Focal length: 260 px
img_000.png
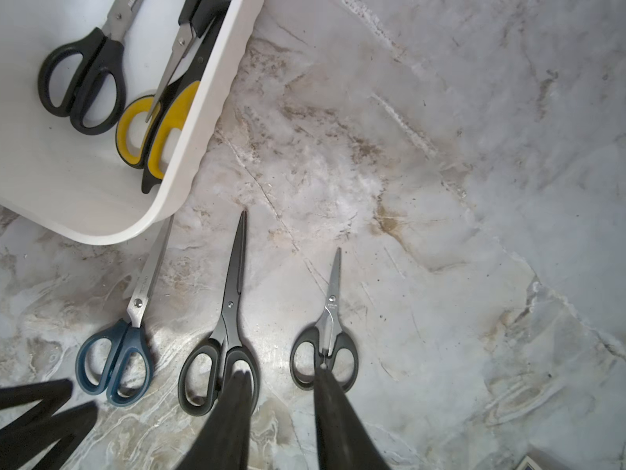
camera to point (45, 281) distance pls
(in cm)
about 21.6 cm
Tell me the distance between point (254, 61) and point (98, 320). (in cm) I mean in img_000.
about 25.5 cm
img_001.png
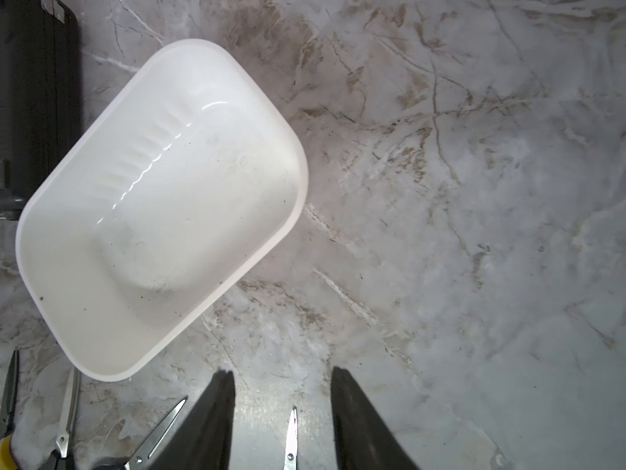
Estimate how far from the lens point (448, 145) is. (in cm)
about 23.3 cm
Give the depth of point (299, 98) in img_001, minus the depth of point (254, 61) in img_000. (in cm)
3.4 cm
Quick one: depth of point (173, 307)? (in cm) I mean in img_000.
about 22.6 cm
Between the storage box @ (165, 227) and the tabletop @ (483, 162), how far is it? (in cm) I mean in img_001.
about 29.3 cm
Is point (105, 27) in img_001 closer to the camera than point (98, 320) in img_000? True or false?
false
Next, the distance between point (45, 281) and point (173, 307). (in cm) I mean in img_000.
about 12.3 cm
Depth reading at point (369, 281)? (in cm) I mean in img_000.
about 23.4 cm
